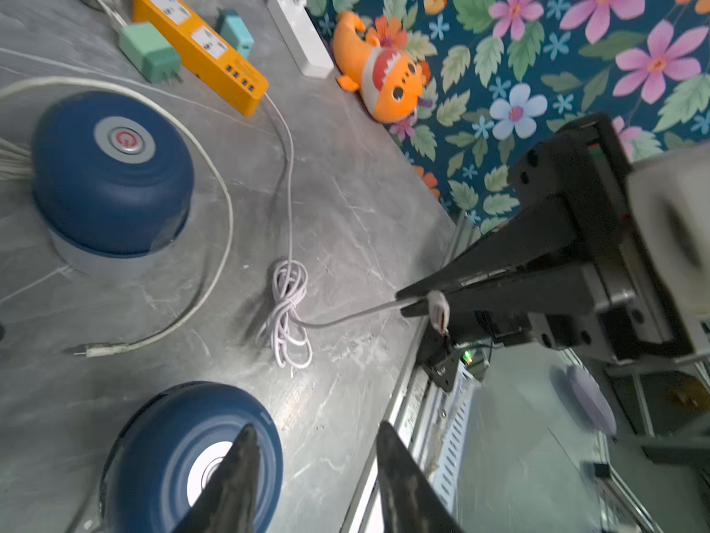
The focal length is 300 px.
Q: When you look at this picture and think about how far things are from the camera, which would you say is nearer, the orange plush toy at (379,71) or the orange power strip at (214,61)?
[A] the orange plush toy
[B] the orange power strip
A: [B] the orange power strip
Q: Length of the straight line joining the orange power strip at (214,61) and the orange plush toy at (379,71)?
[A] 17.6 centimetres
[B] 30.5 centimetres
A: [B] 30.5 centimetres
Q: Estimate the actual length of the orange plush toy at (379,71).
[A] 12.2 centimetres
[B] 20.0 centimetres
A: [B] 20.0 centimetres
